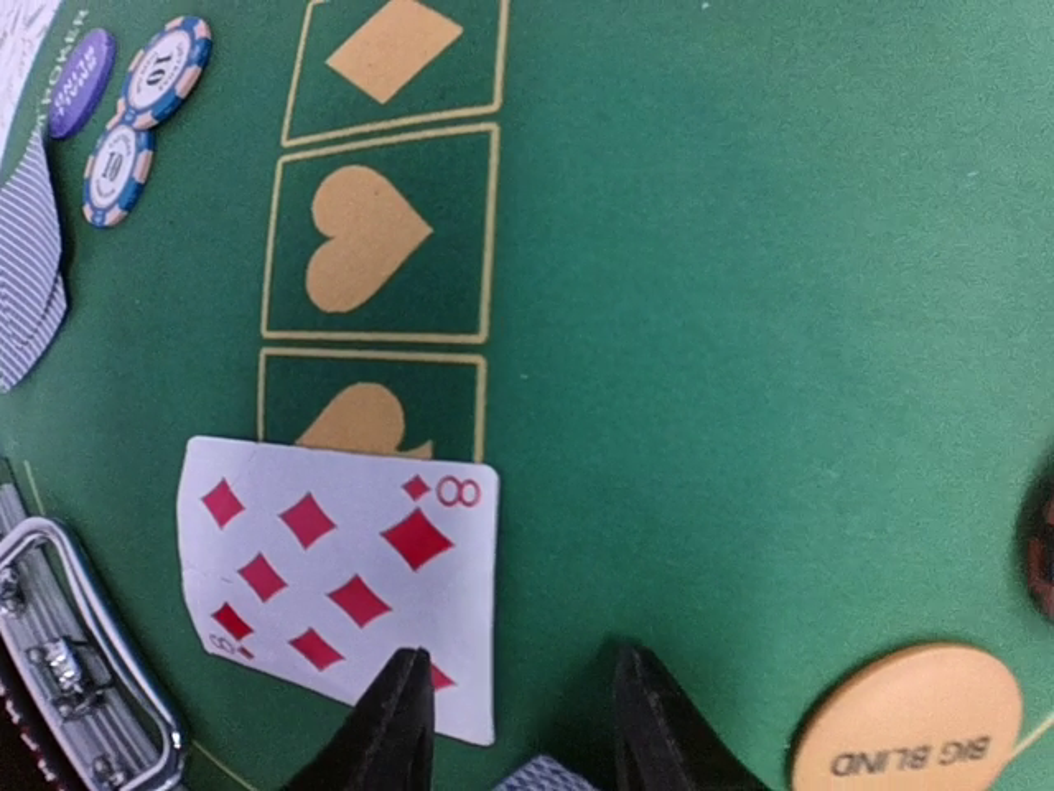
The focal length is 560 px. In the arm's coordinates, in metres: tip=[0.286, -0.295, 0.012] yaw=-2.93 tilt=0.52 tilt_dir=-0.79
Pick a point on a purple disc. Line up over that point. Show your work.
Purple disc: pixel (83, 83)
Going straight down, the gripper lands at: (534, 658)
Offset right in the picture ≈ -0.176 m
Offset up in the picture ≈ 0.168 m
Picture right, in the arm's axes = (cos(yaw), sin(yaw)) = (cos(-2.93), sin(-2.93)) = (-0.978, -0.210)
Picture up, in the arm's axes = (-sin(yaw), cos(yaw)) = (0.210, -0.978)
Move = offset right × picture right + offset up × picture up = -0.176 × (-0.978, -0.210) + 0.168 × (0.210, -0.978) = (0.207, -0.127) m
Target = tip + move = (0.286, -0.295) + (0.207, -0.127) = (0.493, -0.422) m
Distance to move = √(0.207² + (-0.127)²) = 0.243 m
Lined up already (within 0.02 m)? 0.243 ≥ 0.02, so no
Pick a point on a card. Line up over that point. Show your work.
Card: pixel (326, 561)
Going straight down, the gripper lands at: (534, 658)
Offset right in the picture ≈ -0.046 m
Offset up in the picture ≈ 0.015 m
Picture right, in the arm's axes = (cos(yaw), sin(yaw)) = (cos(-2.93), sin(-2.93)) = (-0.978, -0.210)
Picture up, in the arm's axes = (-sin(yaw), cos(yaw)) = (0.210, -0.978)
Move = offset right × picture right + offset up × picture up = -0.046 × (-0.978, -0.210) + 0.015 × (0.210, -0.978) = (0.048, -0.005) m
Target = tip + move = (0.286, -0.295) + (0.048, -0.005) = (0.334, -0.300) m
Distance to move = √(0.048² + (-0.005)²) = 0.048 m
Lined up already (within 0.02 m)? 0.048 ≥ 0.02, so no
